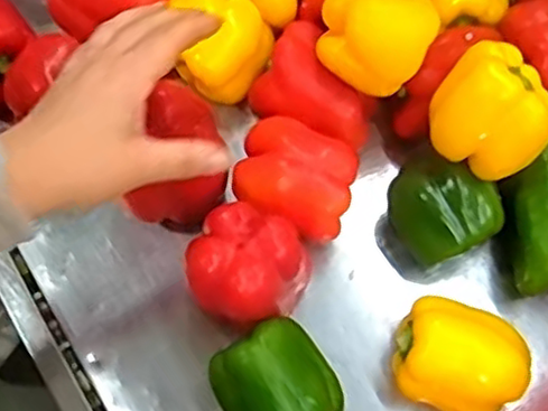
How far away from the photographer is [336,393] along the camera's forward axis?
0.505 metres

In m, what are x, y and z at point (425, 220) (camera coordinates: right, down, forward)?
(0.112, 0.011, 0.538)

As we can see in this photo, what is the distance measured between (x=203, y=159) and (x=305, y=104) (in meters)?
0.133

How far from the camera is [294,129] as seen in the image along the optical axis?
0.542 m

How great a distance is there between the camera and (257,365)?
485 millimetres

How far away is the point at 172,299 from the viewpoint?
57.9cm

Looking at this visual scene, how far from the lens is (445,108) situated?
1.628ft

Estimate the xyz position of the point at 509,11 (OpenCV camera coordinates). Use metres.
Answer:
(0.184, -0.150, 0.583)

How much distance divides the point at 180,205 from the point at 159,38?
0.161 m

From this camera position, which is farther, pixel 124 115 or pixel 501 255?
pixel 501 255

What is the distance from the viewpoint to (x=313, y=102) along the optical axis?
0.553m

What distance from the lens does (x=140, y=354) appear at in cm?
56.6

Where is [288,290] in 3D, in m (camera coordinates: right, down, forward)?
(0.010, 0.059, 0.506)

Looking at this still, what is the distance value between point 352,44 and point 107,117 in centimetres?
19.2

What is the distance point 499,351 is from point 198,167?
237 mm

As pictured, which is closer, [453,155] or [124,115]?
[124,115]

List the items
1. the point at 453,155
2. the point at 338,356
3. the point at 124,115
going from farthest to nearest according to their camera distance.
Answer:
1. the point at 338,356
2. the point at 453,155
3. the point at 124,115

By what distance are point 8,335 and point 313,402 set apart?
952mm

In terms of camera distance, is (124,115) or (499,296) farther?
(499,296)

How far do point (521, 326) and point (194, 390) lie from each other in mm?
260

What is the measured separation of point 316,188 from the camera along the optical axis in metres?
0.525

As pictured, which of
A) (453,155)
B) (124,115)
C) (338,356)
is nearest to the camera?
(124,115)

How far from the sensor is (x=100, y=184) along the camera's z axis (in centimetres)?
42.6
